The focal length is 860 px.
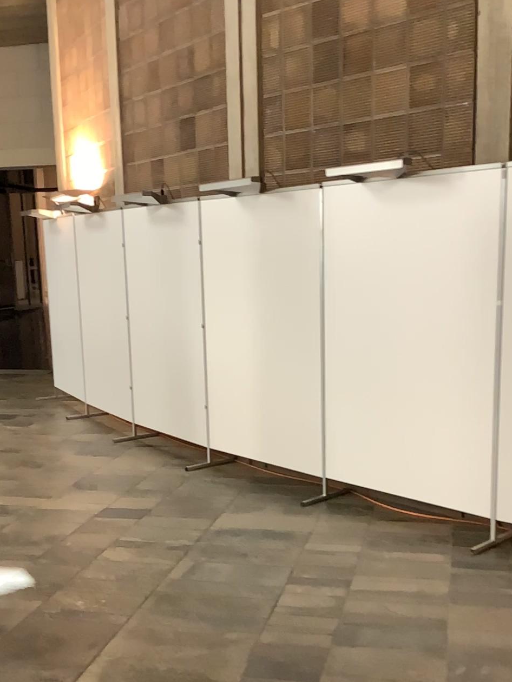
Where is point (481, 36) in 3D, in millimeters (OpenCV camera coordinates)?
(1181, -1590, 4649)

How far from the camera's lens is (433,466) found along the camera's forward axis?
4.80 metres

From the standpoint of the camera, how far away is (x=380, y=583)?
400 cm

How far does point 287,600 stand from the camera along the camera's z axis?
3848 millimetres

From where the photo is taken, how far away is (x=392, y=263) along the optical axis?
4866mm

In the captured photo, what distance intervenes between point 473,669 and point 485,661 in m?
0.09

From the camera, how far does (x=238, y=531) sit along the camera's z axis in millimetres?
4806

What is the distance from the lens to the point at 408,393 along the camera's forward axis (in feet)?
16.0

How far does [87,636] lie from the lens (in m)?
3.51

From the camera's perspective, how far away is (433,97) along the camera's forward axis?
4.93 m

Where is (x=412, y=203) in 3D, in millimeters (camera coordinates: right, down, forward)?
(849, -746, 4748)

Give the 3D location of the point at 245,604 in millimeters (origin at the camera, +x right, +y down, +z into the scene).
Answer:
(-43, 1185, 3816)

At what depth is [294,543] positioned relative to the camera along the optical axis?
4592 millimetres
